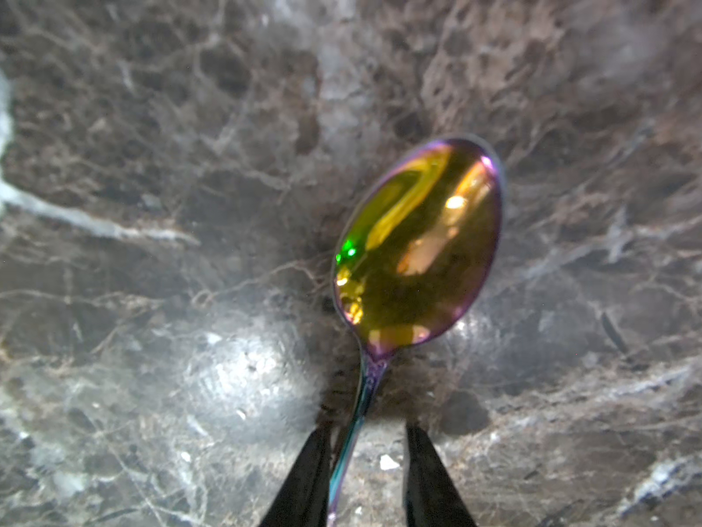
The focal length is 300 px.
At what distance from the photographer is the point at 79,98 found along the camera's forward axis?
0.068m

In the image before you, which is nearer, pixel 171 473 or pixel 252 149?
pixel 252 149

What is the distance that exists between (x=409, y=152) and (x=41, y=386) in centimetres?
12.3

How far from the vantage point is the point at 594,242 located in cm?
7.5

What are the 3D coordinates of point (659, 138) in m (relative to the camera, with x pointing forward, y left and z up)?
(0.067, -0.073, 0.027)

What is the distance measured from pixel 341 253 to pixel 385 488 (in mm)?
83

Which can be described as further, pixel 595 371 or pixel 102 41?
pixel 595 371

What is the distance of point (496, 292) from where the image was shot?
7.9cm

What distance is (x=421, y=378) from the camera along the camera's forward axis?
8.8cm

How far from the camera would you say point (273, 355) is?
0.087m

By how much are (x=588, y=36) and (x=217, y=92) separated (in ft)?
0.263

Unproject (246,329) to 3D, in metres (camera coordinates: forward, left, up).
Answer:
(0.084, 0.029, -0.017)

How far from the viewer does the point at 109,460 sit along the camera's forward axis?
0.100 meters

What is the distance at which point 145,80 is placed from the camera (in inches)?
2.62

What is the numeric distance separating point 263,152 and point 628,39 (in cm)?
8.2

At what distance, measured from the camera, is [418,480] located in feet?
0.234
